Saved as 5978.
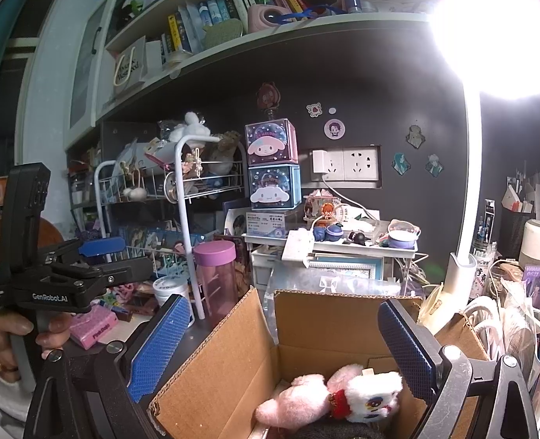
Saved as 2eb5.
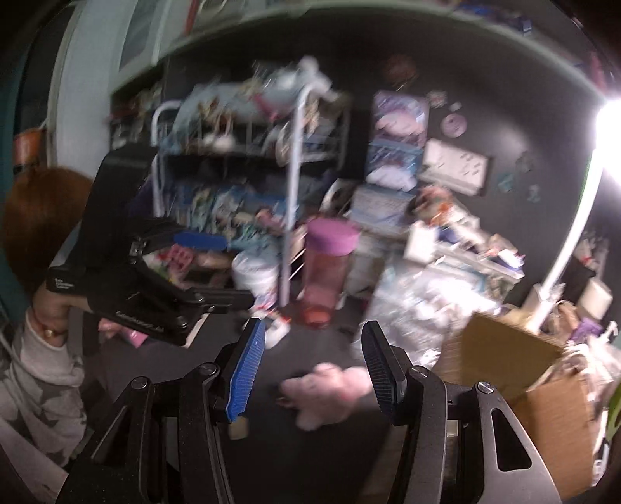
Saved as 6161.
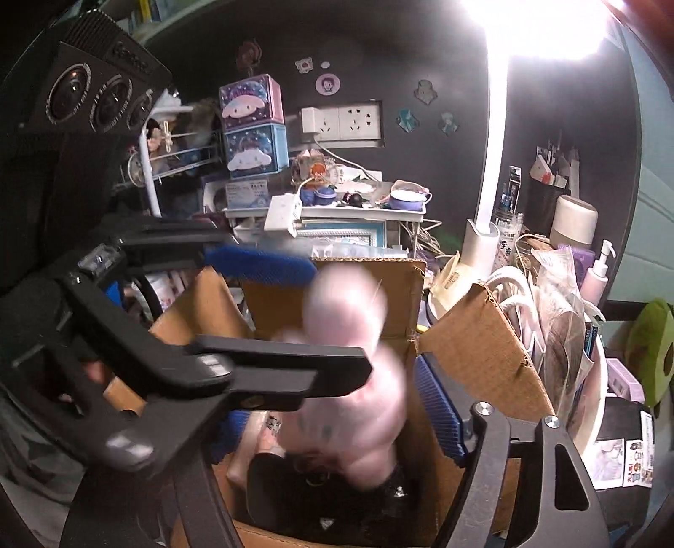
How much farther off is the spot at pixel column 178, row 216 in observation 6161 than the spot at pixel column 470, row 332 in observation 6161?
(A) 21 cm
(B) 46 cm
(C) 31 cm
(B) 46 cm
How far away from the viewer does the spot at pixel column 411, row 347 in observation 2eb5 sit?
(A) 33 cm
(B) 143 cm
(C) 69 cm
(A) 33 cm
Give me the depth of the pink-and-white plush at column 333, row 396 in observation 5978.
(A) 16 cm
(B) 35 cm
(A) 16 cm
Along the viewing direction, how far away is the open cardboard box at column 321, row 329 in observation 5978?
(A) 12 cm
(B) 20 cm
(B) 20 cm
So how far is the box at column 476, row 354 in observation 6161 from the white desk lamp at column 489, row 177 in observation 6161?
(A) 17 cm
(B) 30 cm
(B) 30 cm
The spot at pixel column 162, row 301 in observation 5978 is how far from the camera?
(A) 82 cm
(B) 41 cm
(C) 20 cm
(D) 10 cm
(B) 41 cm
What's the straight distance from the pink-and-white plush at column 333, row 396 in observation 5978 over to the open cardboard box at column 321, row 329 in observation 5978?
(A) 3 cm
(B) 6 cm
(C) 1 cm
(B) 6 cm
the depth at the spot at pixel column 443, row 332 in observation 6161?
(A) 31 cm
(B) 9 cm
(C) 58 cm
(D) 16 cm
(D) 16 cm
